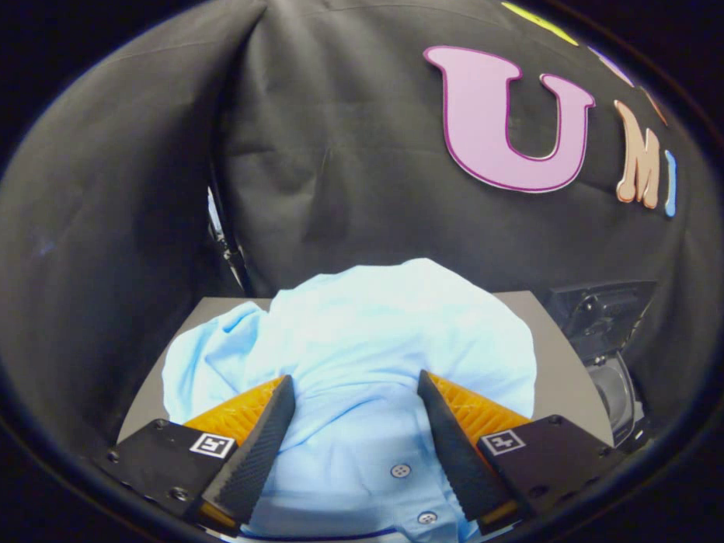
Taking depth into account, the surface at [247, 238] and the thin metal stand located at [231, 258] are 5 centimeters apart.
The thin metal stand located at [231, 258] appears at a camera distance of 37 centimeters.
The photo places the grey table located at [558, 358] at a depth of 16 centimeters.
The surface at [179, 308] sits 27 centimeters from the camera.
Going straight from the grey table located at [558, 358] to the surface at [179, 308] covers 43 centimeters.
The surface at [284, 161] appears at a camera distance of 31 centimeters.
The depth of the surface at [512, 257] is 43 centimeters.
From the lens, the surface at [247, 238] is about 37 centimeters away.
